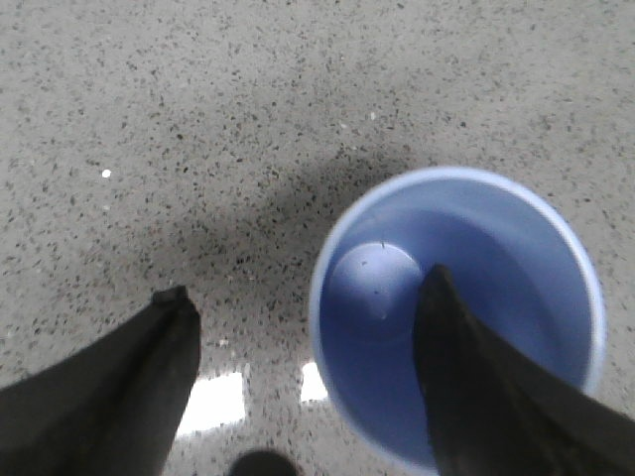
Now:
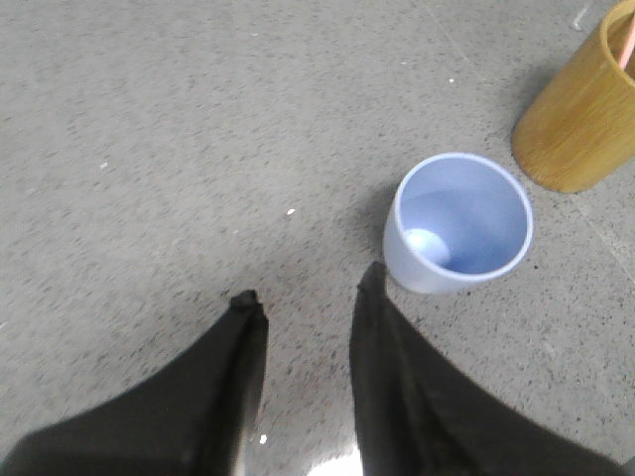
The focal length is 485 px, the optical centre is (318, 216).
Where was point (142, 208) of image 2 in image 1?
[334, 49]
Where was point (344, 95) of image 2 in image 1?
out of view
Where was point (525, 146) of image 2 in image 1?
out of view
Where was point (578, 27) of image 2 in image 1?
out of view
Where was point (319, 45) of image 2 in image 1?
out of view
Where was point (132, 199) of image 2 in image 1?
[322, 31]
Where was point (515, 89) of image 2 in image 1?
out of view
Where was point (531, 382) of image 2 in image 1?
out of view
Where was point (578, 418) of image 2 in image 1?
out of view
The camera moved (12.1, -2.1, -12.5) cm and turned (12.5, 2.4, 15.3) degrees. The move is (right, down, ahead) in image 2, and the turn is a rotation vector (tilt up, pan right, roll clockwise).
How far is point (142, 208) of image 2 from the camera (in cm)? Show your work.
Match in image 1: (334, 49)
Lens distortion: small
Without the rotation = (334, 49) rotated by (-12.5, -2.4, -15.3) degrees = (285, 164)
Shift in x = 285 − 142 = 143 px
Pixels from centre = 285 − 318 = -33 px
Depth = (focal length × move right − pixels from centre × move ahead) ÷ shift = (485 × 12.1 − (-33) × (-12.5)) ÷ 143 = (5868.5 − 412.5) ÷ 143 = 5456 ÷ 143 = 38.2 cm
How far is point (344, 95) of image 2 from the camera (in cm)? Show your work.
Match in image 1: out of view, so can't triangulate
Depth ≈ 42.7 cm
